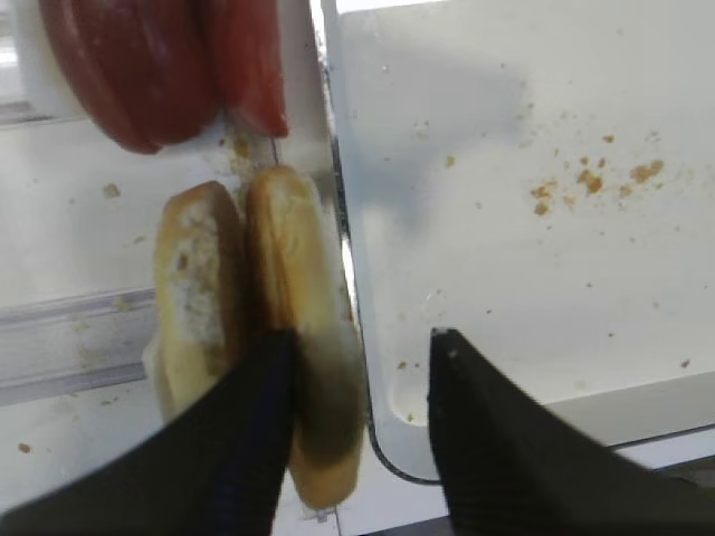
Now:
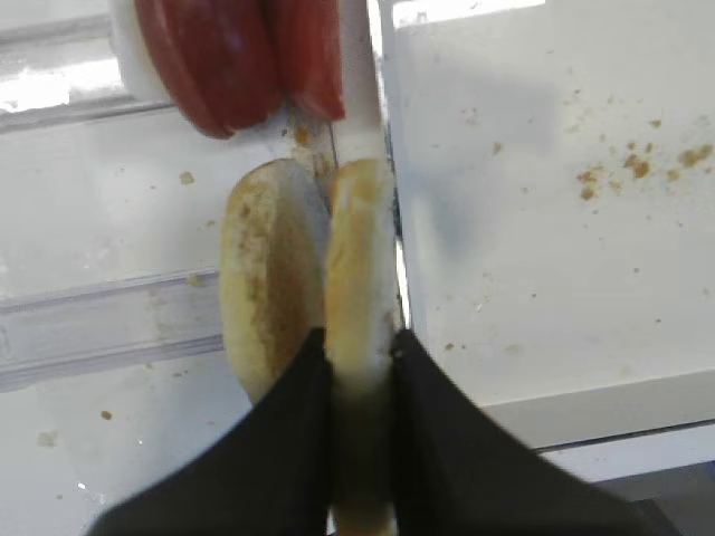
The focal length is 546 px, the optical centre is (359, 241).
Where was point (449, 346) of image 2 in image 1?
[402, 365]
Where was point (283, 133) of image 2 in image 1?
[220, 143]
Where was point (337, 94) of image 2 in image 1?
[279, 112]
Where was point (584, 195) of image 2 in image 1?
[538, 211]
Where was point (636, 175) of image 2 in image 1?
[589, 191]
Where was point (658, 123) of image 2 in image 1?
[611, 138]
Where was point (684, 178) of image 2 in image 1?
[636, 193]
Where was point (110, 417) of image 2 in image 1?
[28, 450]
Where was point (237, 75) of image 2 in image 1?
[164, 88]
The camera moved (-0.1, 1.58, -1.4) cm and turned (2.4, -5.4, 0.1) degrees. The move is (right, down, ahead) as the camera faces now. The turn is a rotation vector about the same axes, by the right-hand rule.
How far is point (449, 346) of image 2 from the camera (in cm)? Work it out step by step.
Same point in image 1: (402, 365)
Lens distortion: small
With the camera's turn undone = (402, 365) rotated by (-2.4, 5.4, -0.1) degrees = (455, 391)
Parallax in y = 391 - 346 = 45 px
Pixels from centre = 391 - 241 = 150 px
Depth = (focal length * move down - pixels from centre * move ahead) / parallax = (546 * 1.58 - 150 * (-1.4)) / 45 = (862.68 - (-210)) / 45 = 1072.68 / 45 = 23.8 cm
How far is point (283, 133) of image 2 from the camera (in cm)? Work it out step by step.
Same point in image 1: (220, 143)
Lens distortion: small
With the camera's turn undone = (220, 143) rotated by (-2.4, 5.4, -0.1) degrees = (274, 168)
Parallax in y = 168 - 133 = 35 px
Pixels from centre = 168 - 241 = -73 px
Depth = (focal length * move down - pixels from centre * move ahead) / parallax = (546 * 1.58 - (-73) * (-1.4)) / 35 = (862.68 - 102.2) / 35 = 760.48 / 35 = 21.7 cm
